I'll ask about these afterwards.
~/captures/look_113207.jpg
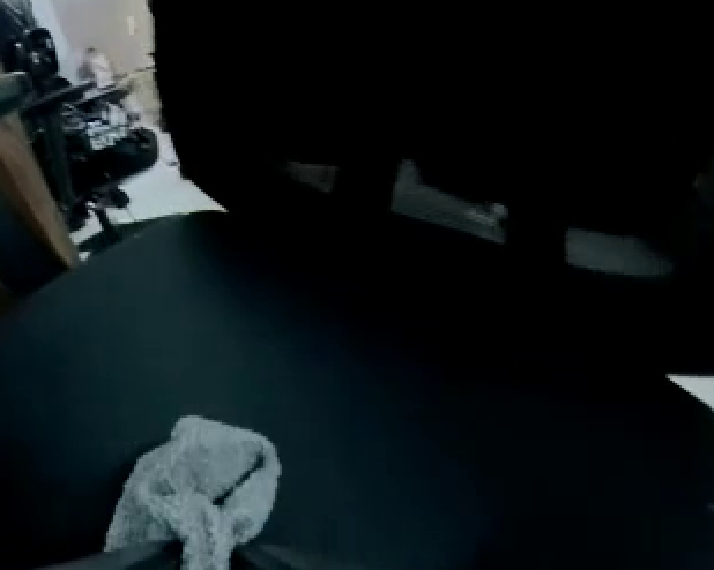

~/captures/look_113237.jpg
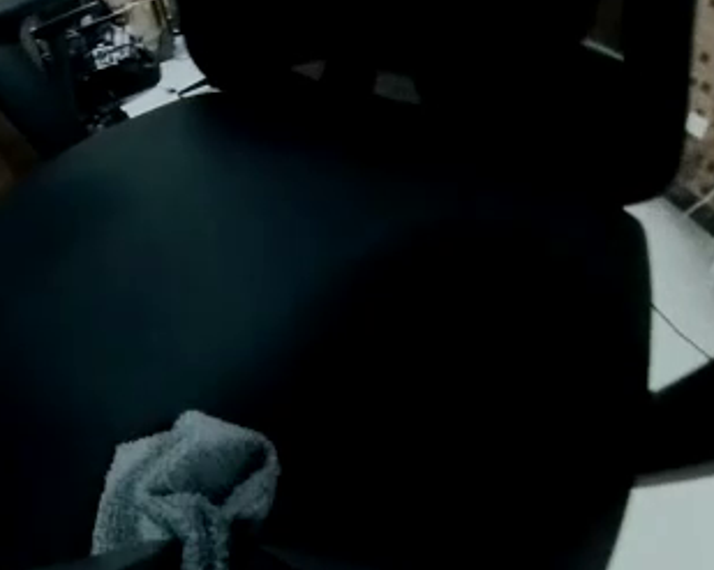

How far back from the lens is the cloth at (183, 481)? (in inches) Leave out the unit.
3.3

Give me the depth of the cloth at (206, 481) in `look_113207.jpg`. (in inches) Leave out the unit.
3.4

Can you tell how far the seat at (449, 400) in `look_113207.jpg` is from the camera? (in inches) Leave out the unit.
7.3

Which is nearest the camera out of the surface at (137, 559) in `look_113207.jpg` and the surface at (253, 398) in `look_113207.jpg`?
surface at (137, 559) in `look_113207.jpg`

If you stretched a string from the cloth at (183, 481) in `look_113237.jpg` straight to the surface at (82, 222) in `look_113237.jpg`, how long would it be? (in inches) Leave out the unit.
8.2

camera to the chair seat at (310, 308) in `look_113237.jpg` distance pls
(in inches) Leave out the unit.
6.5

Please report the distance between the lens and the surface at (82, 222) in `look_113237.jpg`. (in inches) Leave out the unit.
7.7

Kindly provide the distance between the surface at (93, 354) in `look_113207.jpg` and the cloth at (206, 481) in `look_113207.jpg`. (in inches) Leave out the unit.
5.8

